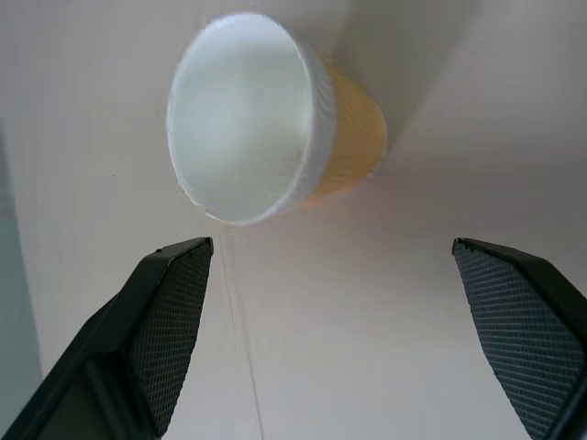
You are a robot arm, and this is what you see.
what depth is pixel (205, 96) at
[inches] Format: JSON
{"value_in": 5.9}
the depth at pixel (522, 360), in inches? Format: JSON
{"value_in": 2.9}
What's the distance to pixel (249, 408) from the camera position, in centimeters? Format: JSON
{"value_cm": 28.4}
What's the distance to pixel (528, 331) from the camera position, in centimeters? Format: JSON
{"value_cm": 7.1}
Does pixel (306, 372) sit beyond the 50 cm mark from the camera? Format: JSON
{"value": false}
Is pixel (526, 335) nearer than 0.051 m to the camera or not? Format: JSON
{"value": false}
